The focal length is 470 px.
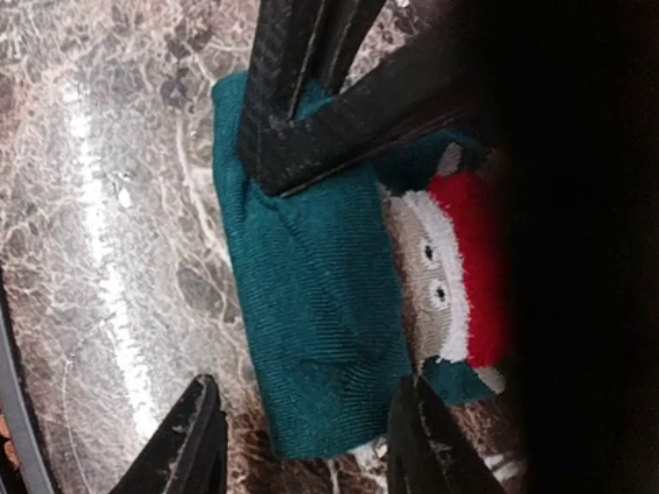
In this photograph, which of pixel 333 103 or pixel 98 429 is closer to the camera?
pixel 333 103

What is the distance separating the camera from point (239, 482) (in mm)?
113

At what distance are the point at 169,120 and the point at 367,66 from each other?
6.0 centimetres

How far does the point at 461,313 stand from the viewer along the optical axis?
0.121 metres

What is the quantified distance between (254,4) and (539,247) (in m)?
0.114

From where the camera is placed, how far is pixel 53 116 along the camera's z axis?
0.116 m

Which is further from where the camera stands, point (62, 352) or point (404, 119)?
point (62, 352)

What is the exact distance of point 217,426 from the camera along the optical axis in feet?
0.240

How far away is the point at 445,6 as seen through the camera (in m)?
0.139

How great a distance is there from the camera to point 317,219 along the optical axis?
9.2 cm

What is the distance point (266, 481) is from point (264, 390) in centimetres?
3.6

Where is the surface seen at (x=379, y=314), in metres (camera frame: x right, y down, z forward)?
(0.010, 0.014, 0.093)

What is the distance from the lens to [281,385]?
0.305 feet

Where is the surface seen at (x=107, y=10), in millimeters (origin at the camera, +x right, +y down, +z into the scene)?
(-69, -74, 122)

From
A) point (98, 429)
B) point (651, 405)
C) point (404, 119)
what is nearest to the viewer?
point (404, 119)

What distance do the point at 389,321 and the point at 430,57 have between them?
0.053 meters

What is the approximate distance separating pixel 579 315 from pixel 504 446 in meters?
0.047

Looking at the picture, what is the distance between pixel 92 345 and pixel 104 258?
0.078 ft

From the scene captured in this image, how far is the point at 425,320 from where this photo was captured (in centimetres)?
12.0

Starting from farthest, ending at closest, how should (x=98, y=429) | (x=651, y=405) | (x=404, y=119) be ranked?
(x=651, y=405) > (x=98, y=429) > (x=404, y=119)

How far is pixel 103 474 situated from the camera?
0.107 meters

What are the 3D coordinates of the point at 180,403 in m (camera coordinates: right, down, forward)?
(-0.023, 0.025, 0.068)
